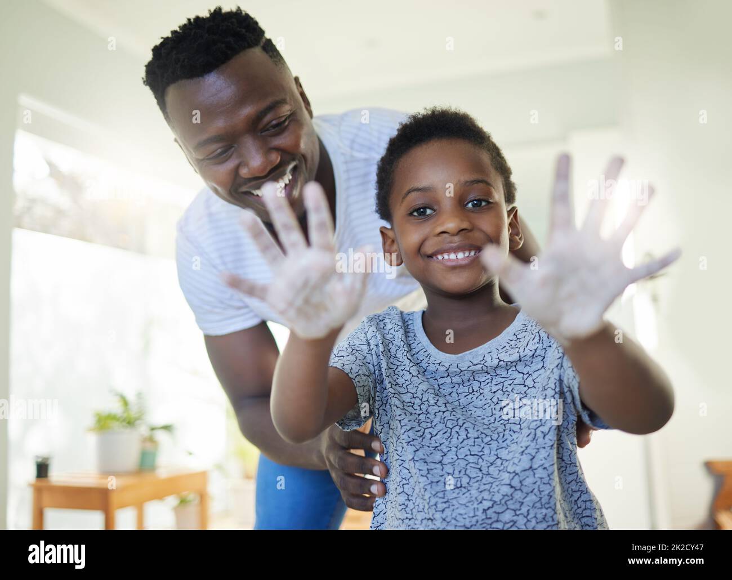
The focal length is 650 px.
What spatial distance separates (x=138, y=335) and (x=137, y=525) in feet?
2.31

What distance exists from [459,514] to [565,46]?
2.06 metres

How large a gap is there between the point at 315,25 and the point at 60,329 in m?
1.26

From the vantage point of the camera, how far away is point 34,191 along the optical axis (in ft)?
6.37

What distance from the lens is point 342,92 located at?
2246 millimetres

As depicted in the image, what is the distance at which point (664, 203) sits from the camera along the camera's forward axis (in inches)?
65.8

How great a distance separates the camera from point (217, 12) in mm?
881

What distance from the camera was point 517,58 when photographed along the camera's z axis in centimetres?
226

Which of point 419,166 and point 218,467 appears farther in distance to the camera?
point 218,467

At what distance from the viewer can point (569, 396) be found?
1.97 feet

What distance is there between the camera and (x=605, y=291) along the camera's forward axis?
1.48ft

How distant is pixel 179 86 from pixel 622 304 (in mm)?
1783

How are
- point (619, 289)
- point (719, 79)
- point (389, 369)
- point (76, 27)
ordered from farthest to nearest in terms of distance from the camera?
point (76, 27) → point (719, 79) → point (389, 369) → point (619, 289)

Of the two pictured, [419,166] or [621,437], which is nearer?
[419,166]

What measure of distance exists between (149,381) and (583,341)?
2.30m

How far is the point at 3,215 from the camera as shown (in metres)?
1.67

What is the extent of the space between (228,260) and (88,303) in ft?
4.88

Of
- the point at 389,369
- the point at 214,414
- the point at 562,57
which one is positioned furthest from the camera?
the point at 214,414

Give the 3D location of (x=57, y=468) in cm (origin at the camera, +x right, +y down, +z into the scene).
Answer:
(-100, 58, 210)

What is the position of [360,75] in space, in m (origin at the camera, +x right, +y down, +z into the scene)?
(-0.02, -0.73, 2.20)

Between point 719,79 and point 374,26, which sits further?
point 374,26

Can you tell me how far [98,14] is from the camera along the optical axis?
181cm

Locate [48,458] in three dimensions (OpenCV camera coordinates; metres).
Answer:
(-0.94, 0.50, 1.91)
